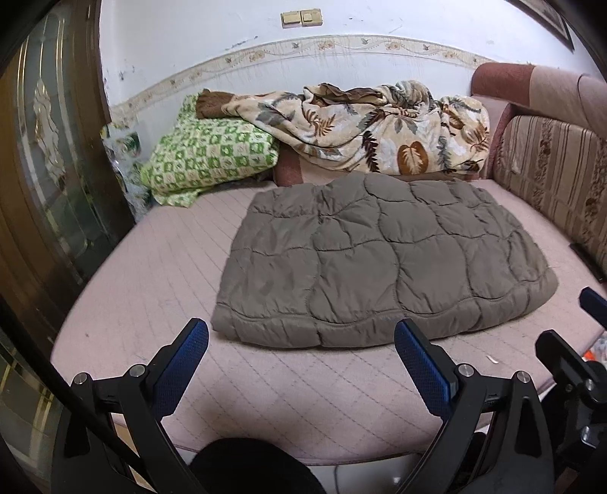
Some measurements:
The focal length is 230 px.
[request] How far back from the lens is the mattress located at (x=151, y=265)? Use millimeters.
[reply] 481 mm
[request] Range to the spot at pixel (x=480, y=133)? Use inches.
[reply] 23.5 in
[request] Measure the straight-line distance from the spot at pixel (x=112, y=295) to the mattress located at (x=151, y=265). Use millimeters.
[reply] 127 mm
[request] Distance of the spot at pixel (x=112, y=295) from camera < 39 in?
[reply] Yes
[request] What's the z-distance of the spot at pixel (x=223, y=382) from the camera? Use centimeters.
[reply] 25.0 cm
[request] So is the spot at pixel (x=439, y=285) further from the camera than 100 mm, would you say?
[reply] Yes
